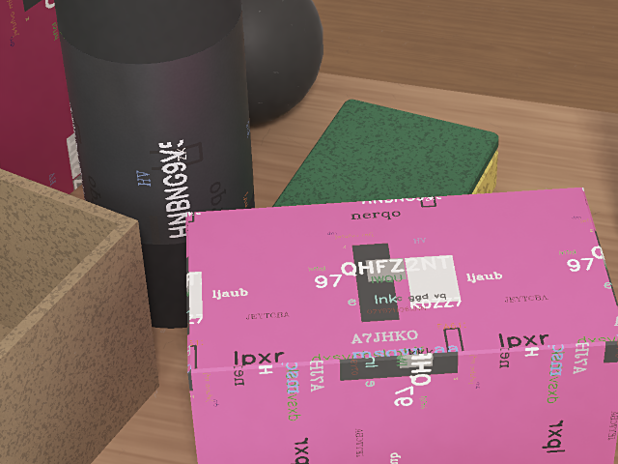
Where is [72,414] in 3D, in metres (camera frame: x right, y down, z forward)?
(-0.075, 0.058, 0.523)

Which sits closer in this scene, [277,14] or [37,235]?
[37,235]

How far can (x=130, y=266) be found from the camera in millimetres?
526

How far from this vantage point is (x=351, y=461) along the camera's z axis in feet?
1.653

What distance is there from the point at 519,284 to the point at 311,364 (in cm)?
7.0

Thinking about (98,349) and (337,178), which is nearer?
(98,349)

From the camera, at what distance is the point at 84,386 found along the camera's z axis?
1.720 ft

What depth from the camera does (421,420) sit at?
493 millimetres

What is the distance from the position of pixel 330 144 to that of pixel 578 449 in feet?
0.566

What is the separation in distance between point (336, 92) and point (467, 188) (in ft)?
0.361

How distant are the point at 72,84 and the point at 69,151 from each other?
10.2 cm

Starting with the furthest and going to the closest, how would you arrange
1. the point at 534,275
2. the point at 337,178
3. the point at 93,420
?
the point at 337,178, the point at 93,420, the point at 534,275

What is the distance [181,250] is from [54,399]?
81mm

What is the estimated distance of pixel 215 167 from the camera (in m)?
0.552

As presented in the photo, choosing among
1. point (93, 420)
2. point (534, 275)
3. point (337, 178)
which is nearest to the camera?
point (534, 275)

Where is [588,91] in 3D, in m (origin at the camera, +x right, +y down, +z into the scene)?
(0.327, -0.164, 1.936)

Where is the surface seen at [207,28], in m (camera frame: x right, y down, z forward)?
(-0.032, -0.063, 0.517)

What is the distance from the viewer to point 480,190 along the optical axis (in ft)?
2.037

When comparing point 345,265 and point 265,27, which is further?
point 265,27

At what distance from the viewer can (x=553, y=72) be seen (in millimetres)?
1967

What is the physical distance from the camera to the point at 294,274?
504mm

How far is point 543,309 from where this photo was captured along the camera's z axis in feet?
1.603

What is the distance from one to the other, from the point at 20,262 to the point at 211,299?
0.095 meters
